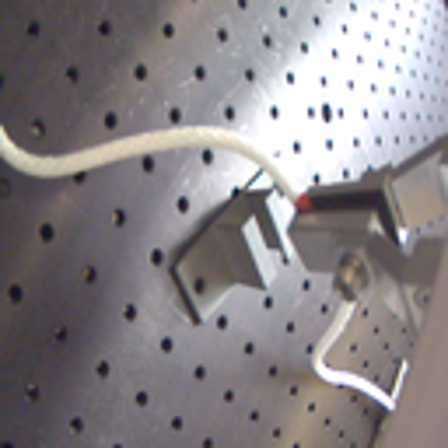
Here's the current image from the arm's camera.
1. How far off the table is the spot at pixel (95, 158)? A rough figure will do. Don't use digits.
two centimetres
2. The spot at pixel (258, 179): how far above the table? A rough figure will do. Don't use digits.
zero centimetres
